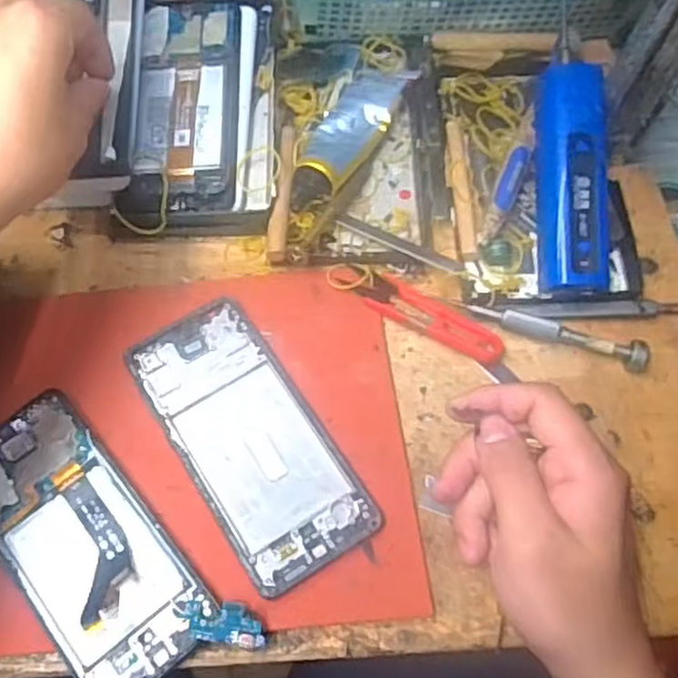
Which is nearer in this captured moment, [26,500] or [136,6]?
[26,500]

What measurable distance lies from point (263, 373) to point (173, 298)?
75 mm

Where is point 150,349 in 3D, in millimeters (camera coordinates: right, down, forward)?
(-113, 6, 409)

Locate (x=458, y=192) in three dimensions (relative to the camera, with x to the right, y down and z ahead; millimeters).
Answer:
(71, -92, 461)

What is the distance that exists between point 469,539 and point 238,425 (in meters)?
0.136

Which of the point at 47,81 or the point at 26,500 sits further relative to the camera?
the point at 26,500

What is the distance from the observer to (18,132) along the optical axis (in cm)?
29.0

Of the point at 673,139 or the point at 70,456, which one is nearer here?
the point at 70,456

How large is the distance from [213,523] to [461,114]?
1.006ft

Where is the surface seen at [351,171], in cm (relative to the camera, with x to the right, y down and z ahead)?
(0.5, -10.4, 44.8)

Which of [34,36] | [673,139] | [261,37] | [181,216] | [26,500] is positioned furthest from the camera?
[673,139]

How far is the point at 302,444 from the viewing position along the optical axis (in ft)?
1.300

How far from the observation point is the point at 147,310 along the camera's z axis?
16.66 inches

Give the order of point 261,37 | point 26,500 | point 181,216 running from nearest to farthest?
point 26,500, point 181,216, point 261,37

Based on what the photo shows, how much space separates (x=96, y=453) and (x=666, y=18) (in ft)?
1.264

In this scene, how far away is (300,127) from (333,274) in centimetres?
10.8

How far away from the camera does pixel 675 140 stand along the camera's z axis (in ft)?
2.049

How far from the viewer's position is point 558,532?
1.025ft

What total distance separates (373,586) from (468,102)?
0.317 m

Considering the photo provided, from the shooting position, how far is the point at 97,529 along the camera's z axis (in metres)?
0.358

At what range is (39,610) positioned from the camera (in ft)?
1.128

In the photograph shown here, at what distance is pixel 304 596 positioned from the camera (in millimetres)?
364

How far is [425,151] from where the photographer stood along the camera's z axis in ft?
1.547
